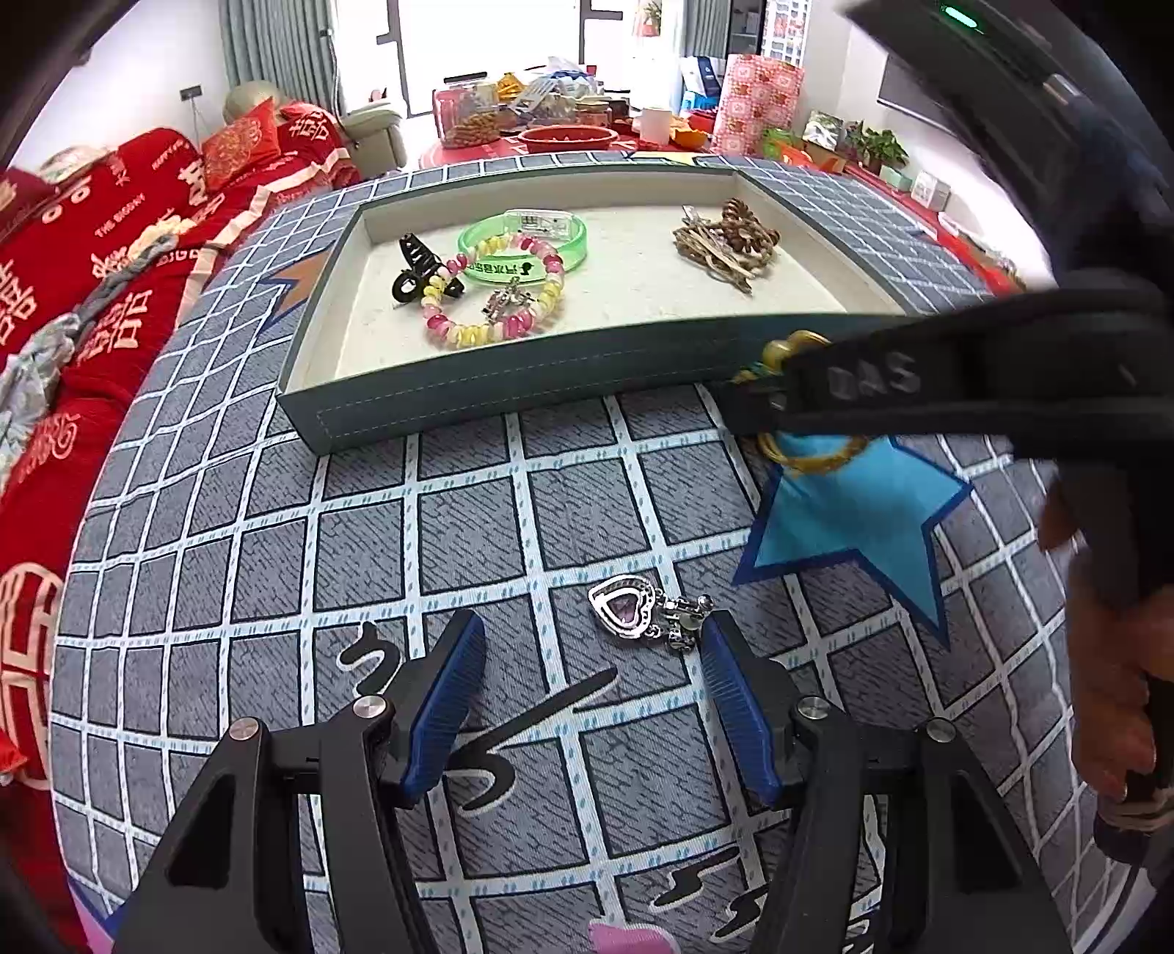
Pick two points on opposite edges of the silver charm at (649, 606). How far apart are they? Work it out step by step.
Physical span ≈ 1.6 cm
Edges: (640, 639), (655, 586)
Span in pixels = √((655 - 640)² + (639 - 586)²) = 55 px
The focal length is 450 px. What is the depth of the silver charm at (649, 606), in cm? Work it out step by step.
Distance = focal length × physical span / span in pixels = 450 × 1.6 / 55 = 13.1 cm
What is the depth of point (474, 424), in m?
0.168
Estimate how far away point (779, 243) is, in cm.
26.4
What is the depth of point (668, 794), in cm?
10.1
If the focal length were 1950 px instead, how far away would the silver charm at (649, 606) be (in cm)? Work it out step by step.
Distance = focal length × physical span / span in pixels = 1950 × 1.6 / 55 = 56.7 cm
